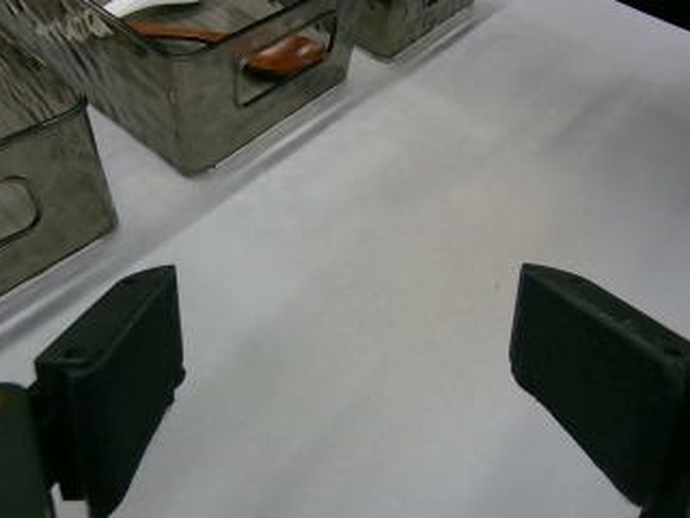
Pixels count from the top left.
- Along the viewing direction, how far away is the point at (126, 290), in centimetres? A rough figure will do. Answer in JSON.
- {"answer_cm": 8}
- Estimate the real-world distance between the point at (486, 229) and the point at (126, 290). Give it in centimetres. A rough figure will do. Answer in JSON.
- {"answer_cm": 23}
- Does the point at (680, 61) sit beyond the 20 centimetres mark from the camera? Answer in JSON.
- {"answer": true}
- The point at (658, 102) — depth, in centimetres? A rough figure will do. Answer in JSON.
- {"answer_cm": 39}
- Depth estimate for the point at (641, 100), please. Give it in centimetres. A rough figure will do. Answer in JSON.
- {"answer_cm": 39}
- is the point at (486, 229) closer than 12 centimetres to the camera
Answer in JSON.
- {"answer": false}
